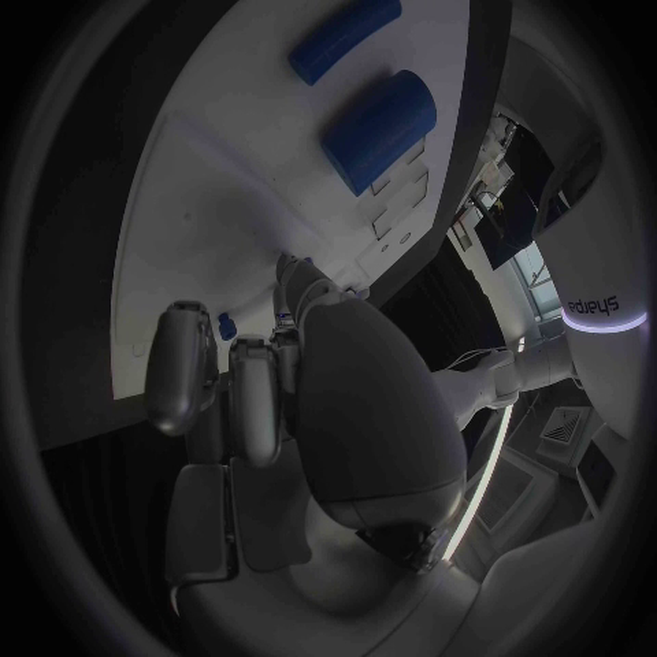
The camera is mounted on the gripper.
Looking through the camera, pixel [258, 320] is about 178 mm away.
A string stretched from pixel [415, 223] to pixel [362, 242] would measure 109 mm.
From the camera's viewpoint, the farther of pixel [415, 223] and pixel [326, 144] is pixel [415, 223].
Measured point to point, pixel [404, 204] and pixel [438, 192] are 125 mm apart.
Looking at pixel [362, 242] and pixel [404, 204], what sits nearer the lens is pixel [404, 204].
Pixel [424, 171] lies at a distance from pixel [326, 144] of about 106 mm.
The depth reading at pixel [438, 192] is 212 mm.
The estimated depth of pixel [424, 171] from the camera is 127 mm.
